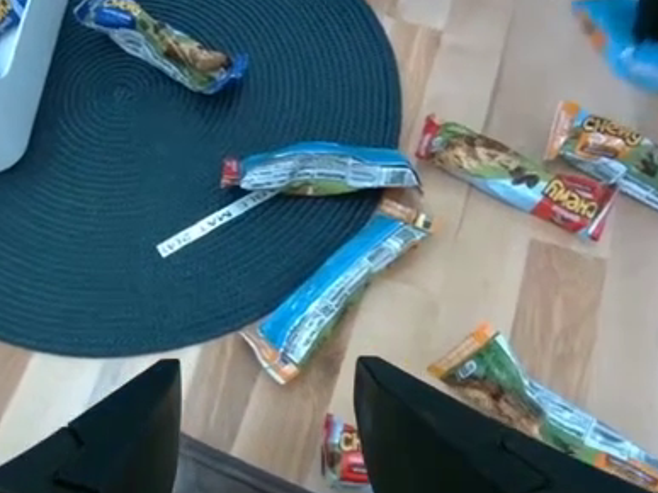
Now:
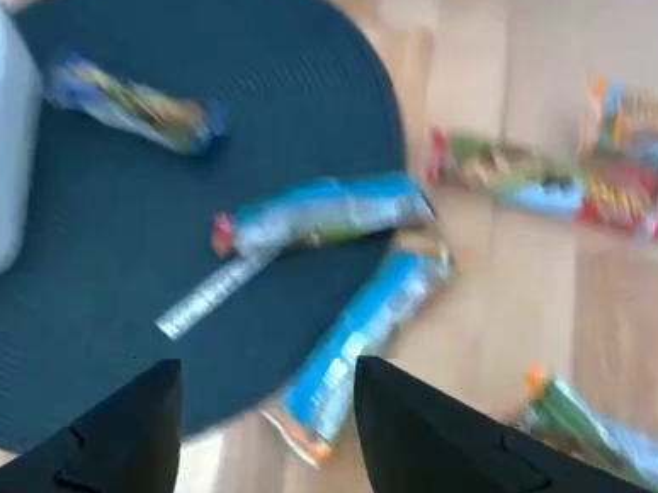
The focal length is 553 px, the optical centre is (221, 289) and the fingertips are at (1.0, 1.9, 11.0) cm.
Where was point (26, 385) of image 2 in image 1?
[15, 279]
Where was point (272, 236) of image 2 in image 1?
[271, 179]
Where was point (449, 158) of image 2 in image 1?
[437, 140]
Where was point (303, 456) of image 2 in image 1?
[272, 373]
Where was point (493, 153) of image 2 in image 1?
[475, 143]
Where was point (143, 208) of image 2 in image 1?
[152, 134]
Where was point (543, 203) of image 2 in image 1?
[509, 192]
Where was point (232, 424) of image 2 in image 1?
[209, 340]
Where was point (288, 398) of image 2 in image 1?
[265, 323]
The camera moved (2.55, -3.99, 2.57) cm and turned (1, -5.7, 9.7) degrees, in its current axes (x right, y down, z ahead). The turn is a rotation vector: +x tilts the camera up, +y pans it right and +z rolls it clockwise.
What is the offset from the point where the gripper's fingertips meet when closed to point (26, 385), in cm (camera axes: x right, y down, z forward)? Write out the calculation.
Match in image 1: (15, 279)
Lens distortion: small
Without the rotation = (15, 279) rotated by (-1, 5.7, -9.7) degrees = (77, 318)
Parallax in y = 318 − 385 = -67 px
Pixels from centre = 318 − 289 = 29 px
Depth = (focal length × move down − pixels from centre × move ahead) ÷ parallax = (553 × (-3.99) − 29 × 2.57) ÷ (-67) = (-2206.47 − 74.53) ÷ (-67) = -2281 ÷ (-67) = 34.0 cm
Right of the camera = (x − centre x) × depth ÷ focal length = (26 − 221) × 34.0 ÷ 553 = -12.0 cm
Down from the camera = (y − centre y) × depth ÷ focal length = (385 − 289) × 34.0 ÷ 553 = 5.9 cm
Offset = (right, down, depth) − fingertips = (-12.0, 5.9, 34.0) − (1.0, 1.9, 11.0) = (-13.0, 4.0, 23.0) cm
Between the fingers? no
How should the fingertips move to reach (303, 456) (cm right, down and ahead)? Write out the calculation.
Match in image 1: (272, 373)
Lens distortion: small
Without the rotation = (272, 373) rotated by (-1, 5.7, -9.7) degrees = (343, 370)
Parallax in y = 370 − 456 = -86 px
Pixels from centre = 370 − 289 = 81 px
Depth = (focal length × move down − pixels from centre × move ahead) ÷ parallax = (553 × (-3.99) − 81 × 2.57) ÷ (-86) = (-2206.47 − 208.17) ÷ (-86) = -2414.64 ÷ (-86) = 28.1 cm
Right of the camera = (x − centre x) × depth ÷ focal length = (303 − 221) × 28.1 ÷ 553 = 4.2 cm
Down from the camera = (y − centre y) × depth ÷ focal length = (456 − 289) × 28.1 ÷ 553 = 8.5 cm
Offset = (right, down, depth) − fingertips = (4.2, 8.5, 28.1) − (1.0, 1.9, 11.0) = (3.2, 6.6, 17.1) cm
Between the fingers? no
